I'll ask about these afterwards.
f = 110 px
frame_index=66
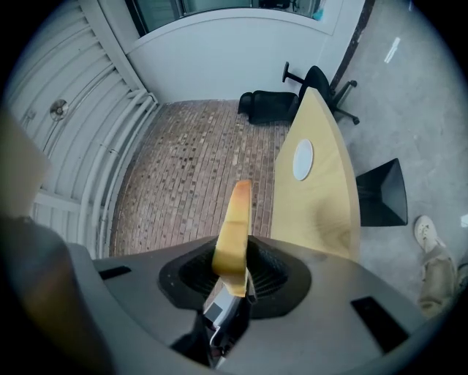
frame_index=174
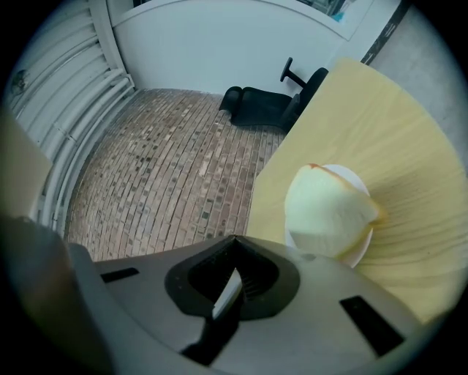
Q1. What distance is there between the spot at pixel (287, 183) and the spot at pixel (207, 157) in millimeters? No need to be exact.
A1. They're about 706 mm apart.

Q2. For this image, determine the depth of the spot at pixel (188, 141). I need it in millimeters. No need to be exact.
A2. The spot at pixel (188, 141) sits about 867 mm away.

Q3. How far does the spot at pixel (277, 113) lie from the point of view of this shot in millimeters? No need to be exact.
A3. Close to 847 mm.

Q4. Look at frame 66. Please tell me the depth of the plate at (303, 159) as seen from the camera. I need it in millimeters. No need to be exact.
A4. It's about 370 mm away.

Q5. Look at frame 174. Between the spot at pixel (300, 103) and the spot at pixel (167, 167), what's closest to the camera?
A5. The spot at pixel (300, 103).

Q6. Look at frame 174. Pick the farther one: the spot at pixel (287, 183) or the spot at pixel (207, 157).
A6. Looks like the spot at pixel (207, 157).

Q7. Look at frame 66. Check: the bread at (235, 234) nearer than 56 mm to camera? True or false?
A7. False

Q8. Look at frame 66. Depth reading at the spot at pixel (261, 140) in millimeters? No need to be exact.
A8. The spot at pixel (261, 140) sits about 1153 mm away.

